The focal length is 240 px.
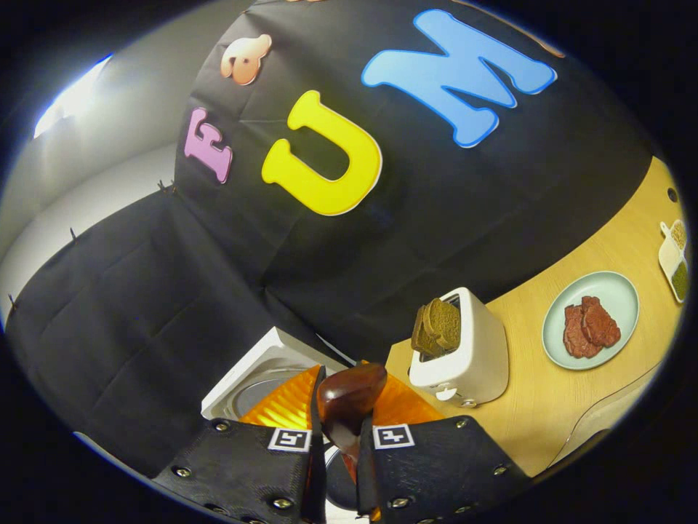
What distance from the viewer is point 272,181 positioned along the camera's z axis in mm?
613

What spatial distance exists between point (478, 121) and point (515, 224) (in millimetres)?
255

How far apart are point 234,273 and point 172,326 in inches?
14.88

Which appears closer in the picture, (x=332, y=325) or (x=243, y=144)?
(x=243, y=144)

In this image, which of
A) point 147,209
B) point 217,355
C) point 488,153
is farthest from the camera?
point 147,209

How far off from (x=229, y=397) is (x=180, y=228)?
989 millimetres

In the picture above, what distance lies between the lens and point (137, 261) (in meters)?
0.698

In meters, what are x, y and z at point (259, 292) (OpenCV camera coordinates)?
(-0.380, 0.148, 0.931)

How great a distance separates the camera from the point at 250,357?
0.789ft

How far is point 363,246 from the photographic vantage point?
2.021 ft

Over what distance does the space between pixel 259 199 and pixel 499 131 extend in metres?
0.683

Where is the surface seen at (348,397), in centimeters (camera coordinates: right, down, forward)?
(0.1, 6.3, 8.1)

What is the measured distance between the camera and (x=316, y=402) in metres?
0.090

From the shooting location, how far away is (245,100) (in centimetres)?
47.1

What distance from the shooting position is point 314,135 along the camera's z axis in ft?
1.578

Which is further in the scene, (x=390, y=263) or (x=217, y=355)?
(x=217, y=355)

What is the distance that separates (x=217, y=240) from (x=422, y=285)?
880 mm

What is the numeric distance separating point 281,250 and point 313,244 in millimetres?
152

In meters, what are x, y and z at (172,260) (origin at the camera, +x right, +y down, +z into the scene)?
(-0.757, -0.010, 0.798)

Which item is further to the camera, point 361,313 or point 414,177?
point 361,313

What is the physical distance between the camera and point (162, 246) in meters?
0.798

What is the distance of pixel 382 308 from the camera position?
0.720 metres

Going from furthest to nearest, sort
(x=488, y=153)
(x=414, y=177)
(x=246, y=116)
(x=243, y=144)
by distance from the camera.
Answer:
1. (x=243, y=144)
2. (x=246, y=116)
3. (x=414, y=177)
4. (x=488, y=153)
